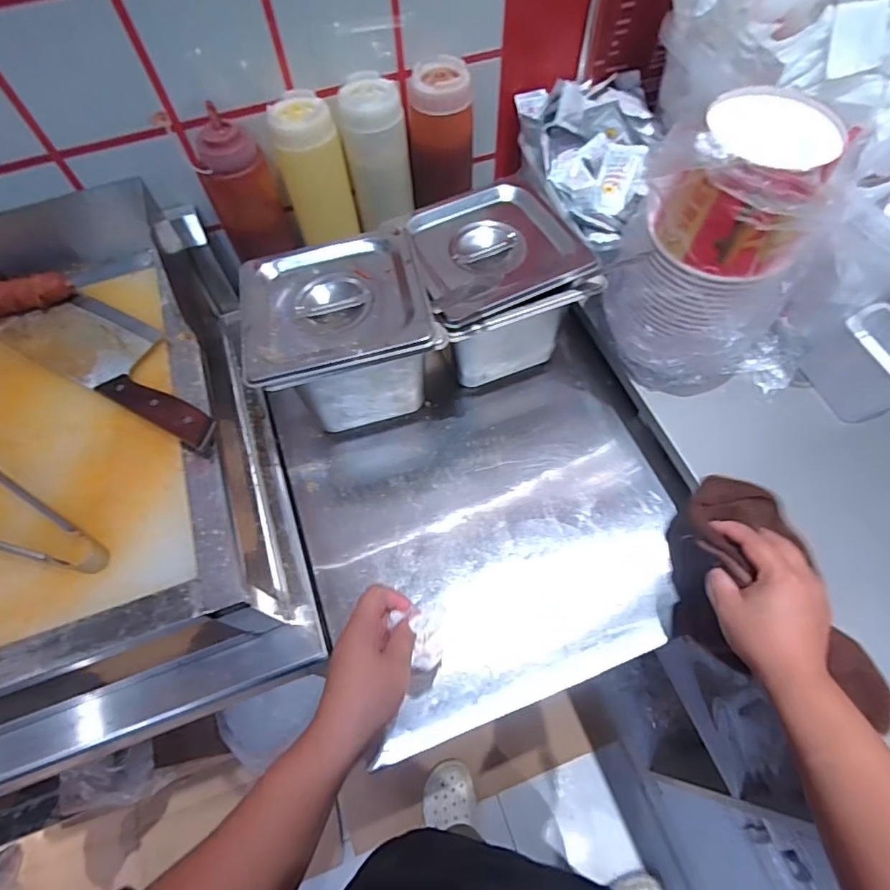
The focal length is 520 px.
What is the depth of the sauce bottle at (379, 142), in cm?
58.4
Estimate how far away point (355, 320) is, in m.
0.479
